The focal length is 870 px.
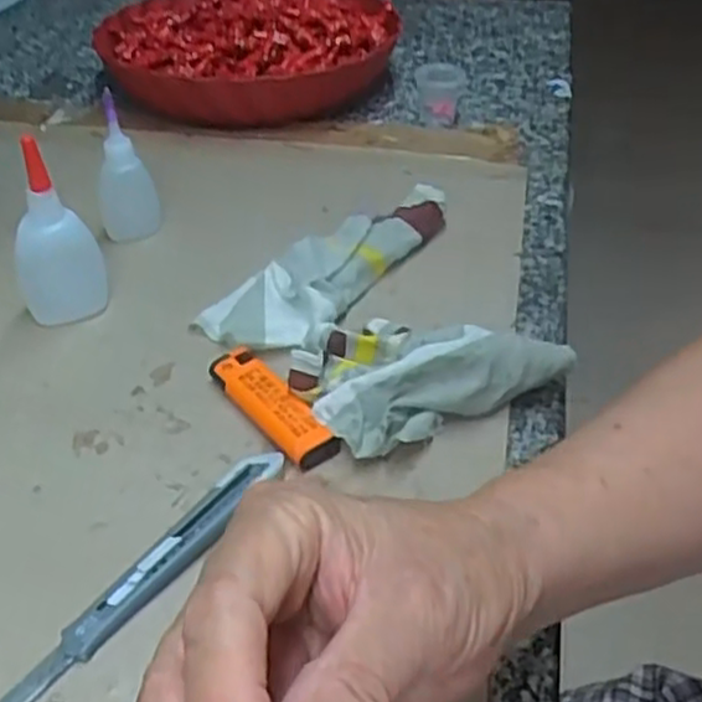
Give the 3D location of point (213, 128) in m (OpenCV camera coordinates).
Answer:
(-0.105, -0.171, 0.668)

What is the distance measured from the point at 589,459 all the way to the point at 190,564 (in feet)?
0.533

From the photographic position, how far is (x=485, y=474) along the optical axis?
408mm

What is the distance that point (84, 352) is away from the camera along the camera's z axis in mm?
459

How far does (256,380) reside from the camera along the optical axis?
0.425 meters

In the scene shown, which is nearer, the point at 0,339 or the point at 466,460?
the point at 466,460

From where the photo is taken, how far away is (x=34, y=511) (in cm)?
38.0

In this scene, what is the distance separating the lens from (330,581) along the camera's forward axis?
216 millimetres

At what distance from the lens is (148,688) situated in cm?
19.3

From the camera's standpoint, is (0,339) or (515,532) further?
(0,339)

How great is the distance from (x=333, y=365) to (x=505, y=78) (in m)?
0.438

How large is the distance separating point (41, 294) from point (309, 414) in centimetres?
17.3

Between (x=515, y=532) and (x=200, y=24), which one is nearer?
(x=515, y=532)

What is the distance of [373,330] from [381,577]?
24.2cm

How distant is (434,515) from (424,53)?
2.192ft

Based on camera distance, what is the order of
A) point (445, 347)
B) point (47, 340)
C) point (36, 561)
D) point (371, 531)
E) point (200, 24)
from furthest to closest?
point (200, 24)
point (47, 340)
point (445, 347)
point (36, 561)
point (371, 531)

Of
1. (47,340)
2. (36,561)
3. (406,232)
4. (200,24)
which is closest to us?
(36,561)

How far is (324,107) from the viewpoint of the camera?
68.3 cm

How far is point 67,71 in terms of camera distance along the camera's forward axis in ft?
2.613

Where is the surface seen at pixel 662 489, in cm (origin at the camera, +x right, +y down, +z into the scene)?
(10.6, 4.7, 30.1)

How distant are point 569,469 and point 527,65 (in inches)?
23.55

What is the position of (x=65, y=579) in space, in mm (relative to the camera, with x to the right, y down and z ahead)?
(-116, 93, 351)

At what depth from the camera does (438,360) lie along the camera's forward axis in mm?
405
